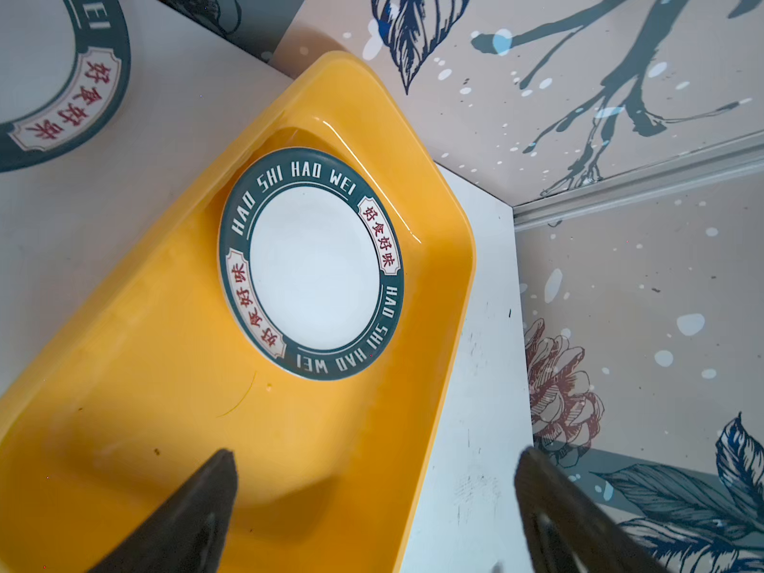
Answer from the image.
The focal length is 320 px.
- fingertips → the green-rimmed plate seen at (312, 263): 203 mm.
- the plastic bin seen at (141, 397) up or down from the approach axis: Down.
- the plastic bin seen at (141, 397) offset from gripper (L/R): 140 mm left.
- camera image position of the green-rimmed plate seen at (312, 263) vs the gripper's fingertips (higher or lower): Higher.
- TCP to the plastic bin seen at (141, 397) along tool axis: 86 mm.
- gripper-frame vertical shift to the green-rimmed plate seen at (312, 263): 26 mm down.
